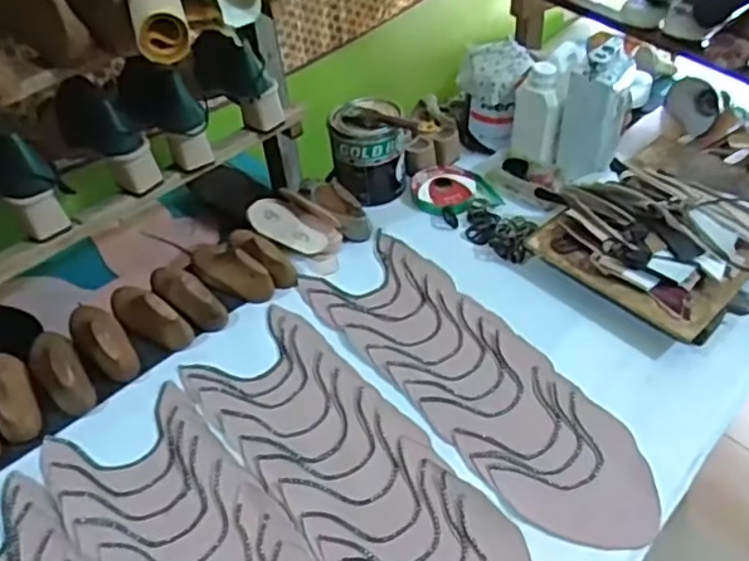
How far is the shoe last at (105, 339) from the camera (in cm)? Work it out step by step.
Endpoints: (75, 308), (136, 377)
Real size ~ 11.2 cm
Apparent size = sqrt((136 - 75)**2 + (377 - 308)**2) = 92 px
Focal length ~ 700 px
Distance from the camera = focal length * real size / apparent size = 700 * 11.2 / 92 = 85.2 cm
